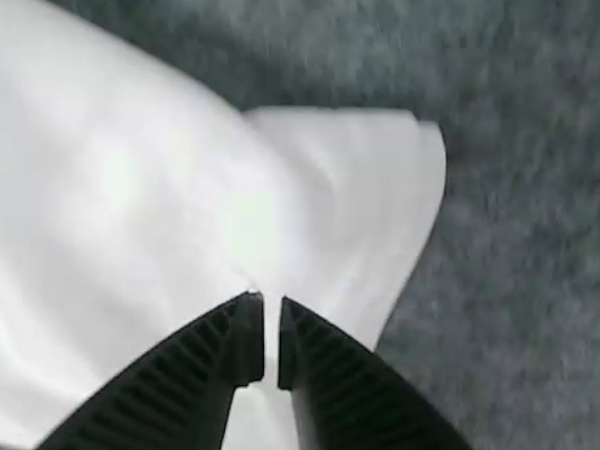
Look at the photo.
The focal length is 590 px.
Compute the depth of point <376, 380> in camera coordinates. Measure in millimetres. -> approximately 102 mm
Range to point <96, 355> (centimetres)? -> approximately 18.7 cm
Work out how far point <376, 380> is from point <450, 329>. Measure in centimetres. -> approximately 10.4 cm
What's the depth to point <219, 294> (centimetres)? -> approximately 17.6 cm
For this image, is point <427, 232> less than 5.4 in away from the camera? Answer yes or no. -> no
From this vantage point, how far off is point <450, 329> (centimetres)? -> approximately 19.8 cm
